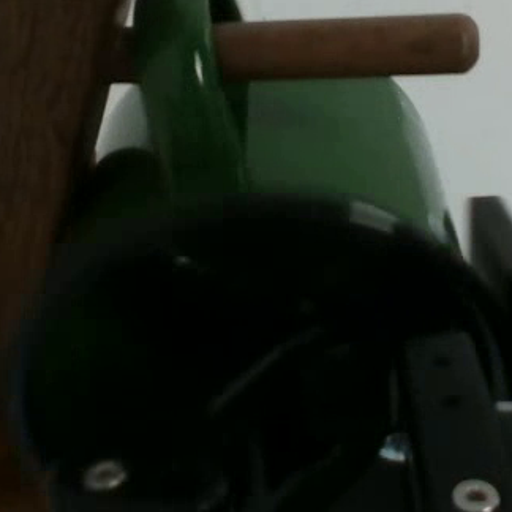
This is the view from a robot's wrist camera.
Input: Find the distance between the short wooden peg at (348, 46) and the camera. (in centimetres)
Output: The short wooden peg at (348, 46) sits about 15.4 centimetres away.
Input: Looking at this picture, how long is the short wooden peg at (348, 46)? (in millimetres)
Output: Best guess, 45 millimetres.
